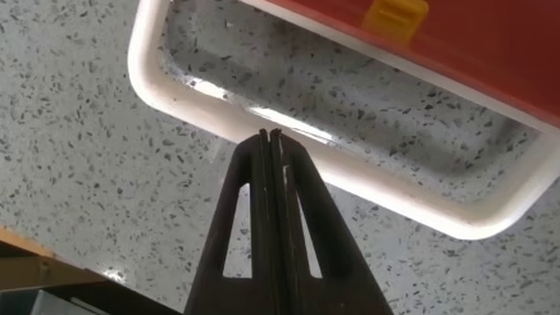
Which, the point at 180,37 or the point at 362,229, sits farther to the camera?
the point at 362,229

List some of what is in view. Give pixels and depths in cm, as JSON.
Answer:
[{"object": "handle", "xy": [406, 202], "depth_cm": 15.6}]

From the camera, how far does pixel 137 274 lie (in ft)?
0.730

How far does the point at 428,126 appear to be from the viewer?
17.8cm

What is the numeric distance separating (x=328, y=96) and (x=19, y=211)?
0.570 ft

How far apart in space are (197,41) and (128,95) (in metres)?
0.041

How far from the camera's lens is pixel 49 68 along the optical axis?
178 mm

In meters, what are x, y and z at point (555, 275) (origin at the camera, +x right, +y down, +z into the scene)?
(0.126, 0.055, 0.203)

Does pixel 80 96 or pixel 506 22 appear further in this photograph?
pixel 80 96

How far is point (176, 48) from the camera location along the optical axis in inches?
6.75

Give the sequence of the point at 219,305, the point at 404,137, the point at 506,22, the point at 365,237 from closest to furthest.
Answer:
the point at 219,305 < the point at 506,22 < the point at 404,137 < the point at 365,237

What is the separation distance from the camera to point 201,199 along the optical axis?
0.200m

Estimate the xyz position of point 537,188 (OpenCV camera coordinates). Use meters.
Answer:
(0.086, 0.011, 0.149)

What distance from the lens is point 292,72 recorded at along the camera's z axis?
0.173 metres

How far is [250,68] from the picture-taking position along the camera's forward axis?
173 mm

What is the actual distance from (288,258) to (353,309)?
0.015 m

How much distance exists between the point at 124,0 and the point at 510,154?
17.0 centimetres

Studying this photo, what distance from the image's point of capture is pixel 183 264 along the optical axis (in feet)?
0.712
